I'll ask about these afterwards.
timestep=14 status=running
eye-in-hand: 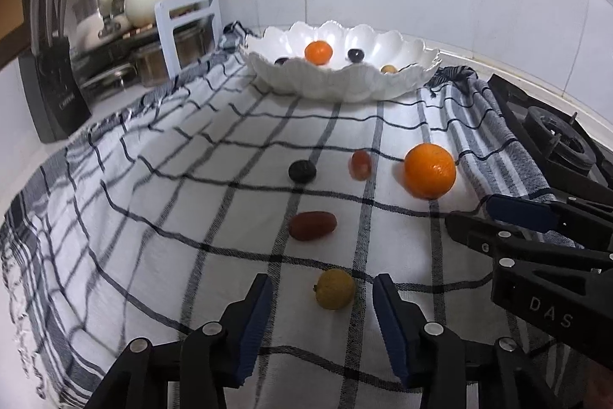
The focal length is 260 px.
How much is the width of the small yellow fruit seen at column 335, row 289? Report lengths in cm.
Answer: About 2.2 cm.
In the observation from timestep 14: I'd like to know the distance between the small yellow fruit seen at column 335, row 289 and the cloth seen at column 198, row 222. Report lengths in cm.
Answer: About 11.7 cm.
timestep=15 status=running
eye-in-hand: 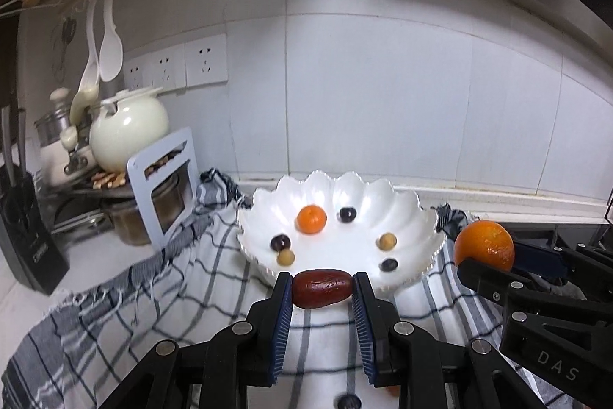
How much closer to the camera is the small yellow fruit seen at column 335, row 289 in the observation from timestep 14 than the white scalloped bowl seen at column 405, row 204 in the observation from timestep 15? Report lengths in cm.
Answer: 27.9 cm.
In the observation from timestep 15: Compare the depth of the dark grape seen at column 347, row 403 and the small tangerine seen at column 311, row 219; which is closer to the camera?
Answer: The dark grape.
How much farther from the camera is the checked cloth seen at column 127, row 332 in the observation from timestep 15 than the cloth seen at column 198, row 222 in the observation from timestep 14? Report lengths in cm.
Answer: 4.8 cm.
